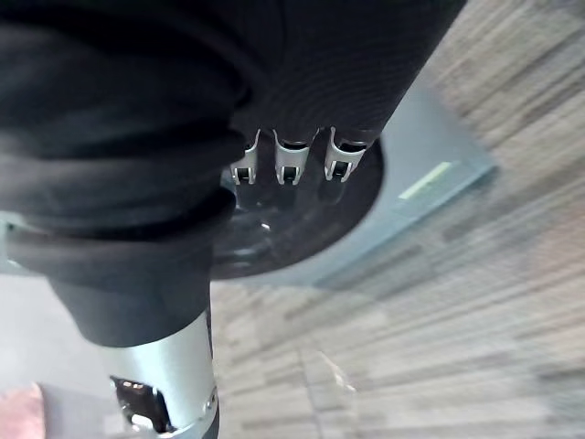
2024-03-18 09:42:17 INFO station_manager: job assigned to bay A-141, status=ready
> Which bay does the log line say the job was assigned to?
The job was assigned to bay A-141.
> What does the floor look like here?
It has a streaky, wood-like pattern in grey and beige tones.
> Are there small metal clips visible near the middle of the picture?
Yes, three small silver metal clips are visible there.
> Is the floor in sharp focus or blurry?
The floor looks blurry.
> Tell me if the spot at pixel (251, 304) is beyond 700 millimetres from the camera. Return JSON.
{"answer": true}
